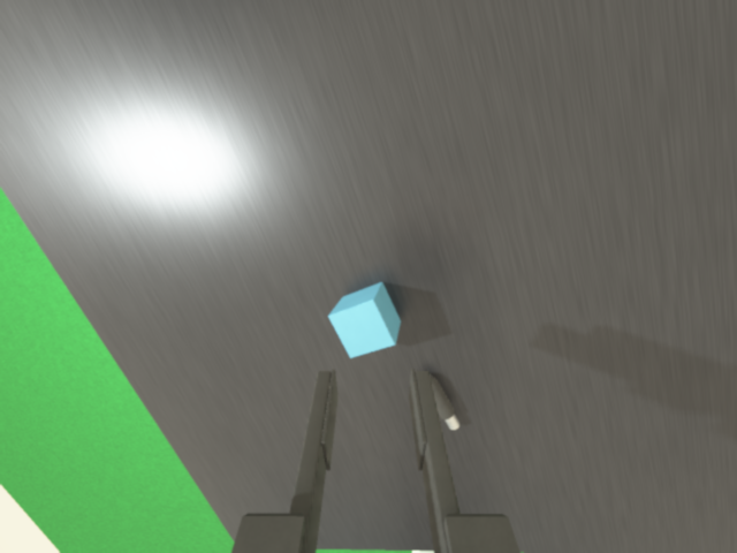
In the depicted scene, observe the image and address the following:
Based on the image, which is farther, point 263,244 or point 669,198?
point 263,244

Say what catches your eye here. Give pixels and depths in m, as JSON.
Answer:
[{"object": "plug", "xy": [443, 406], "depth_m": 0.218}, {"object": "cube", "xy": [366, 320], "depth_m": 0.183}]

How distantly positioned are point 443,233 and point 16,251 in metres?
2.55

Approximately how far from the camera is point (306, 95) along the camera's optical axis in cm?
18.0

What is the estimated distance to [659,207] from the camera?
160 millimetres

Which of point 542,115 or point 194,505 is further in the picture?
point 194,505

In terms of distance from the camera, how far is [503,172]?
0.17 metres

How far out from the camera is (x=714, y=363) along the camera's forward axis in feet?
0.59

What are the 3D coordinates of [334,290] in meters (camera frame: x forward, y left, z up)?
(0.220, 0.026, -0.011)

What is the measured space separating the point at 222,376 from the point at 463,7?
332 millimetres

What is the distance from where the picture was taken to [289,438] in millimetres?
283

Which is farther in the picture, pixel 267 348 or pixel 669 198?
pixel 267 348

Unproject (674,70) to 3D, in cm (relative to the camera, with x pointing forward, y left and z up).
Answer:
(14.1, -15.3, 10.3)

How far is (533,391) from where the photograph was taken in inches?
8.33

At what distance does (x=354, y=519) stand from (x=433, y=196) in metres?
0.34

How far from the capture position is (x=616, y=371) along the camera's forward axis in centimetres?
19.4

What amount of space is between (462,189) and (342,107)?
0.300 ft

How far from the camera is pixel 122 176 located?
227 millimetres
